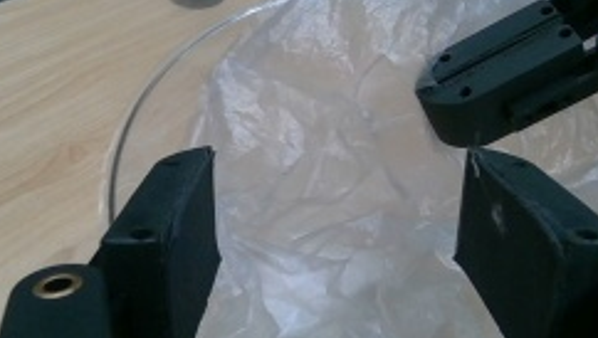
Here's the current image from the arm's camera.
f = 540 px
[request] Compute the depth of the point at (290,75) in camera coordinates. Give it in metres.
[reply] 0.167 m
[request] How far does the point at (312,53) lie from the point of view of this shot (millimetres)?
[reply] 168 mm
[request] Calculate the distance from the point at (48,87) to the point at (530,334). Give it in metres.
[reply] 0.360 m
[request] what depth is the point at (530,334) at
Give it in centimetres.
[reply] 7.9 cm
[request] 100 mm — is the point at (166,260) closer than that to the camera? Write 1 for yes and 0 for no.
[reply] 1
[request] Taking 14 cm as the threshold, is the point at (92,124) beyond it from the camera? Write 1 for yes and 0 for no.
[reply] 1
